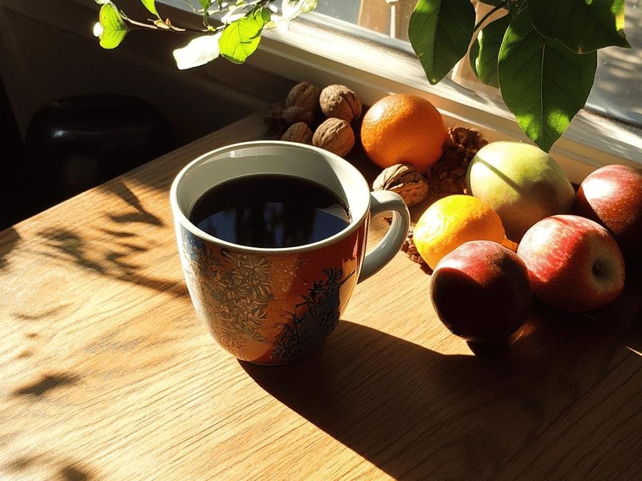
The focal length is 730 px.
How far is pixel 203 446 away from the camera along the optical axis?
55 centimetres

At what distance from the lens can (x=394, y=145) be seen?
0.80 m

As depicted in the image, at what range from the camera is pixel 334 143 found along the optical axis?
0.85 meters

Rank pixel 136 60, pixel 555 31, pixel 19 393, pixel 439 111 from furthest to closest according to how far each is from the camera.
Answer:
1. pixel 136 60
2. pixel 439 111
3. pixel 19 393
4. pixel 555 31

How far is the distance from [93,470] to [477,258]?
0.34m

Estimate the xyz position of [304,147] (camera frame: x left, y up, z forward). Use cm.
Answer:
(1, 8, 59)

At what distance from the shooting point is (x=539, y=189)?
0.72 meters

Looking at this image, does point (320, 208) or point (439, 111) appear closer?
point (320, 208)

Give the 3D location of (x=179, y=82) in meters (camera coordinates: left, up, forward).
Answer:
(0.23, 0.26, 1.18)

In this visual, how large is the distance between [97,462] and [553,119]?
0.40 m

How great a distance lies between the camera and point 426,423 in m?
0.57

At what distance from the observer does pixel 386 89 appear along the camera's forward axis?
3.02ft

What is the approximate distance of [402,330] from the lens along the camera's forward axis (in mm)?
656

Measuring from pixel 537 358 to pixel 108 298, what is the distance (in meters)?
0.39

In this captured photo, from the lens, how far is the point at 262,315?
53cm

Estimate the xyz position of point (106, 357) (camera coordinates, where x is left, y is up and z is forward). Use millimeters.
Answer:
(181, -99, 619)

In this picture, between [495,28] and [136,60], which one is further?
[136,60]

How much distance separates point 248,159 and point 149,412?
22cm

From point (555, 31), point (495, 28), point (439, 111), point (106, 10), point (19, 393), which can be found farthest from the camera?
point (439, 111)

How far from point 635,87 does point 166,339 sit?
60 centimetres

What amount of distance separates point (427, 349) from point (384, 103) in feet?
1.04

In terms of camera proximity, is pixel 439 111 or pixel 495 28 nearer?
pixel 495 28

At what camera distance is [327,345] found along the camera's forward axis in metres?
0.64
